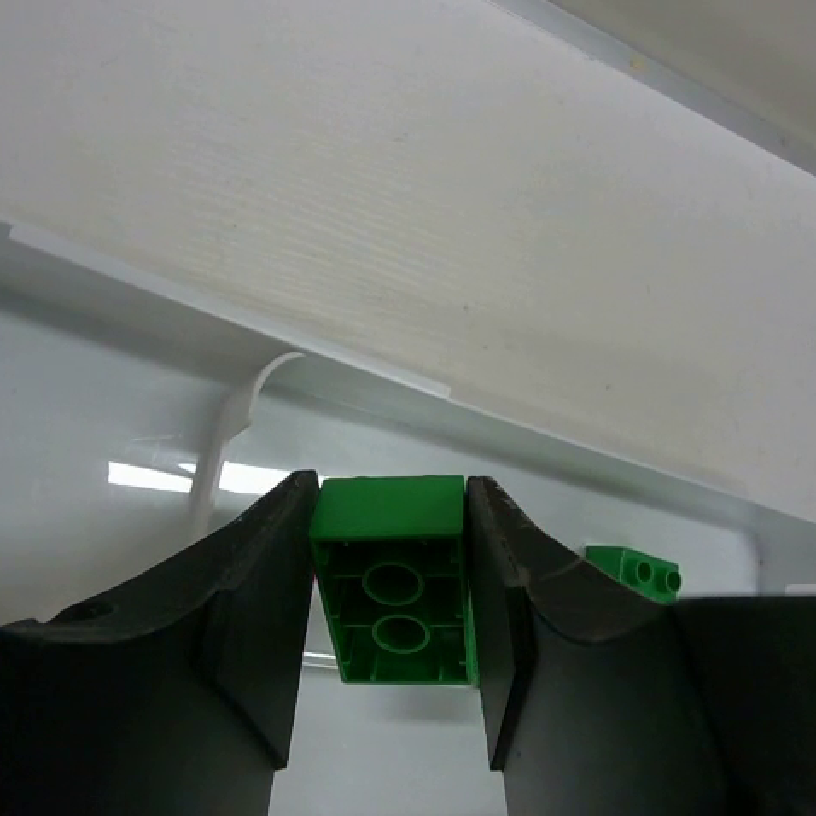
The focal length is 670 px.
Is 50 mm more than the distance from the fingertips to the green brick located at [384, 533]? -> yes
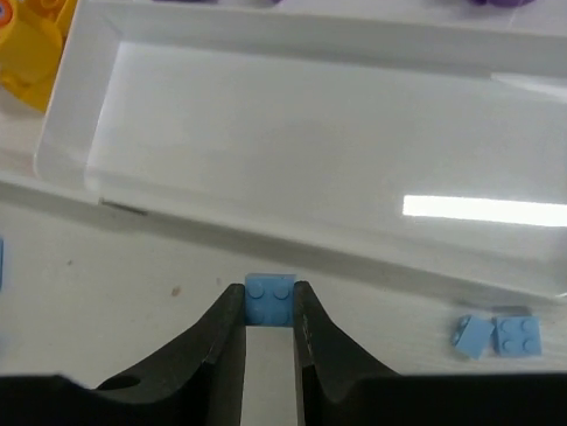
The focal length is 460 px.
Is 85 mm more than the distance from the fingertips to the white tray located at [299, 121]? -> no
